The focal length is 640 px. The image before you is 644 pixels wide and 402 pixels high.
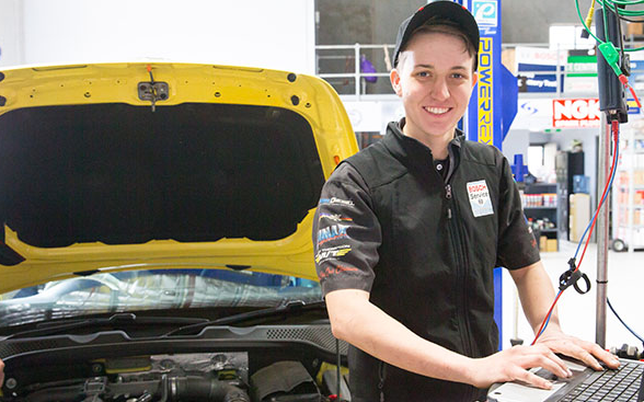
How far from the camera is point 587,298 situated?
7395 mm

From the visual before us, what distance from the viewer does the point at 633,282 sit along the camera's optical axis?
8.42m

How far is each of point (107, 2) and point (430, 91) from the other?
246 inches

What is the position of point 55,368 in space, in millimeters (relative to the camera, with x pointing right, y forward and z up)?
(-868, 2084, -546)

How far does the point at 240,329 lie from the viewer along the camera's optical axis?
2058mm

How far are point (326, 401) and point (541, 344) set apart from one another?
100 centimetres

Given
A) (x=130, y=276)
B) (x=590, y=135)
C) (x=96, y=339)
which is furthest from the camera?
(x=590, y=135)

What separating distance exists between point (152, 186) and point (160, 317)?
0.46 meters

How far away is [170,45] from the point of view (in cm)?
673

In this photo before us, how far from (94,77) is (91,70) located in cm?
3

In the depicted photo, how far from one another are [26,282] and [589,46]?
38.9ft

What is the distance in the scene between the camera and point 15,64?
7.21 m

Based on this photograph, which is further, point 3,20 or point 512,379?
point 3,20

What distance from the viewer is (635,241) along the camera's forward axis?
12.0 meters

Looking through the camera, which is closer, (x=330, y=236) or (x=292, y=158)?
(x=330, y=236)

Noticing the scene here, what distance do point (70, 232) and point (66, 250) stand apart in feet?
0.21

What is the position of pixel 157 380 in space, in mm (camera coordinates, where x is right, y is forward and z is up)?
(-525, 2031, -572)

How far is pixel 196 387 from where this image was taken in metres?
2.02

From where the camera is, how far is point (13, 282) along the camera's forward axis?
225 centimetres

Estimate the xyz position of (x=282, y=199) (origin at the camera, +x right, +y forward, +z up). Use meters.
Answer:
(-0.14, 2.31, 0.00)

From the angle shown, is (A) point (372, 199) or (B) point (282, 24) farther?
(B) point (282, 24)

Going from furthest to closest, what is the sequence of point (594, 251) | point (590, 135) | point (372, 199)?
point (590, 135)
point (594, 251)
point (372, 199)

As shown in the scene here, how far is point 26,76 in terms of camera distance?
5.90ft
